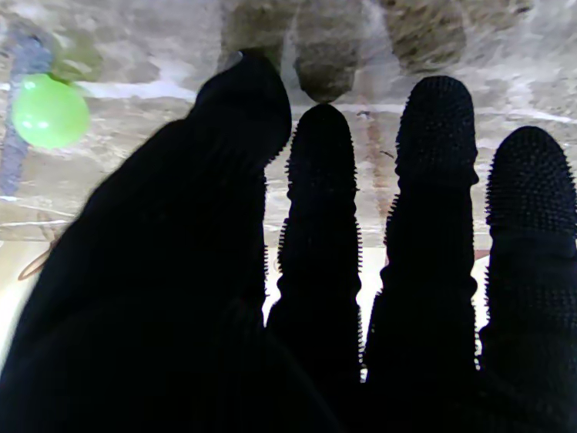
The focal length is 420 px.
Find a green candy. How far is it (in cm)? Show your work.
Location: (51, 114)
Endpoints: (36, 145), (64, 84)
Size in pixels = √((64 - 36)² + (145 - 84)²) = 67 px
Actual size ≈ 1.9 cm
Depth = focal length × actual size / size in pixels = 420 × 1.9 / 67 = 11.9 cm
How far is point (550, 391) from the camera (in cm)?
8.5
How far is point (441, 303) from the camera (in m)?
0.10
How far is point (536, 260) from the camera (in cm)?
9.6
